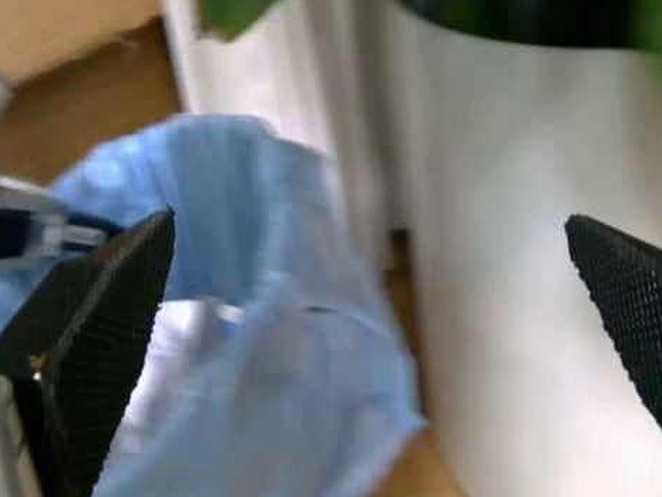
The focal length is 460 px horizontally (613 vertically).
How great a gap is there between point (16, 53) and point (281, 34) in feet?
1.028

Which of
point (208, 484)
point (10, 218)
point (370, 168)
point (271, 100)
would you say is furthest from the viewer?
point (370, 168)

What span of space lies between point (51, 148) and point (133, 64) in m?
0.149

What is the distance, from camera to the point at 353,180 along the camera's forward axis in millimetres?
738

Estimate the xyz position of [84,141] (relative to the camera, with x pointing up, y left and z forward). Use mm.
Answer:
(117, 360, 660)

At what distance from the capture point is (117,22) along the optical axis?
23.25 inches

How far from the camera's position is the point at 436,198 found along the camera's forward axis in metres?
0.403

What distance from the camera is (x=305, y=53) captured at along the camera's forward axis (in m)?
0.584

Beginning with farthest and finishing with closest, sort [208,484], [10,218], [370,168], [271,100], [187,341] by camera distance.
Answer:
[370,168], [271,100], [187,341], [10,218], [208,484]

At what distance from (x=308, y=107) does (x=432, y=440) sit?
0.353m

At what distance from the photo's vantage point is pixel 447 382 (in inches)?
19.65

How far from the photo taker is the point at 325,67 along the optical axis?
62.1cm

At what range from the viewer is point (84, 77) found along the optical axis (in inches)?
25.03

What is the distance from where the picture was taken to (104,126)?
674 millimetres

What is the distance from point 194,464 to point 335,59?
48.8cm

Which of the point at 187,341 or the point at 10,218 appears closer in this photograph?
the point at 10,218

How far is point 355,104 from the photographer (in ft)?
2.289

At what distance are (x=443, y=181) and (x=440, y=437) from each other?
0.273m

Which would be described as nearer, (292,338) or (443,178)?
(292,338)

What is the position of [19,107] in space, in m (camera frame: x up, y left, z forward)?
(0.140, 0.412, 0.591)

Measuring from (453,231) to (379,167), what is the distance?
40.6 centimetres

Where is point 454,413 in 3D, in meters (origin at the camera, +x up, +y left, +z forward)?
(-0.135, -0.135, 0.511)

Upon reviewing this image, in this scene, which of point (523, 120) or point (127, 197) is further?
point (127, 197)
